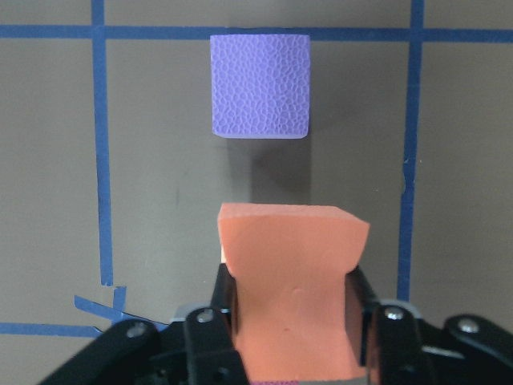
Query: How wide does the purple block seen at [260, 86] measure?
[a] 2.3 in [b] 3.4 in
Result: a
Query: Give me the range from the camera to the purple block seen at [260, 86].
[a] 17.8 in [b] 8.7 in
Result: b
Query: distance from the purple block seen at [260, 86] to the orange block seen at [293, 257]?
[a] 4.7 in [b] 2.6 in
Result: a
